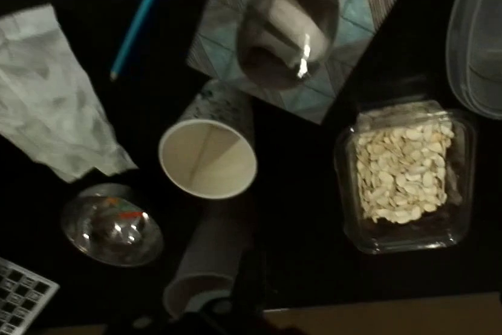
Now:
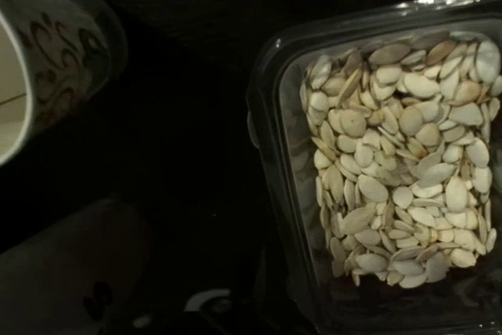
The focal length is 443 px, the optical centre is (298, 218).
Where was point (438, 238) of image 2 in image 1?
[417, 199]
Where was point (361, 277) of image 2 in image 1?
[378, 219]
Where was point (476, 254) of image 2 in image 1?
[436, 205]
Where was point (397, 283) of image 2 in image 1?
[396, 221]
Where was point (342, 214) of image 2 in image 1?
[370, 191]
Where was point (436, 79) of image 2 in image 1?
[421, 131]
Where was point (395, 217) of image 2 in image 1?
[397, 190]
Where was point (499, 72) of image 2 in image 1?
[451, 130]
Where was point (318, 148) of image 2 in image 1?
[359, 160]
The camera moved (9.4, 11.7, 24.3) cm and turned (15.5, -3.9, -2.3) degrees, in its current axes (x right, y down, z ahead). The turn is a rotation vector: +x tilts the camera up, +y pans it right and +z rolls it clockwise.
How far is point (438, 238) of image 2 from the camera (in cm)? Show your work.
In image 1: (417, 199)
Lens distortion: small
With the camera's turn undone = (417, 199) rotated by (-15.5, 3.9, 2.3) degrees = (452, 327)
Parallax in y = 327 - 238 = 89 px
Pixels from centre = 327 - 218 = 109 px
Depth = (focal length × move down - pixels from centre × move ahead) / parallax = (443 × 11.7 - 109 × 24.3) / 89 = (5183.1 - 2648.7) / 89 = 2534.4 / 89 = 28.5 cm
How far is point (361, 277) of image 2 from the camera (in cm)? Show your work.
In image 1: (378, 219)
Lens distortion: small
With the camera's turn undone = (378, 219) rotated by (-15.5, 3.9, 2.3) degrees = (411, 347)
Parallax in y = 347 - 277 = 70 px
Pixels from centre = 347 - 218 = 129 px
Depth = (focal length × move down - pixels from centre × move ahead) / parallax = (443 × 11.7 - 129 × 24.3) / 70 = (5183.1 - 3134.7) / 70 = 2048.4 / 70 = 29.3 cm
